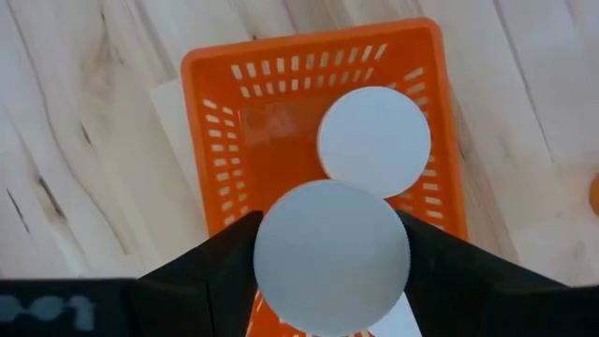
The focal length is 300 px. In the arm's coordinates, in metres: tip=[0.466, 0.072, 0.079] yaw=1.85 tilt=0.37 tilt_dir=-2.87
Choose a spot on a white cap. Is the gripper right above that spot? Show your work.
White cap: pixel (333, 257)
Spot straight below the gripper: (329, 224)
Offset right in the picture ~ -0.001 m
Offset up in the picture ~ -0.005 m
Picture right, in the arm's axes = (cos(yaw), sin(yaw)) = (cos(1.85), sin(1.85)) = (-0.276, 0.961)
Picture up, in the arm's axes = (-sin(yaw), cos(yaw)) = (-0.961, -0.276)
Move = offset right * picture right + offset up * picture up = -0.001 * (-0.276, 0.961) + (-0.005) * (-0.961, -0.276) = (0.005, 0.000) m
New position = tip + move = (0.466, 0.072) + (0.005, 0.000) = (0.471, 0.072) m
Length of the move = sqrt(0.005**2 + 0.000**2) = 0.005 m
Lined up (within 0.02 m)? 0.005 < 0.02, so yes
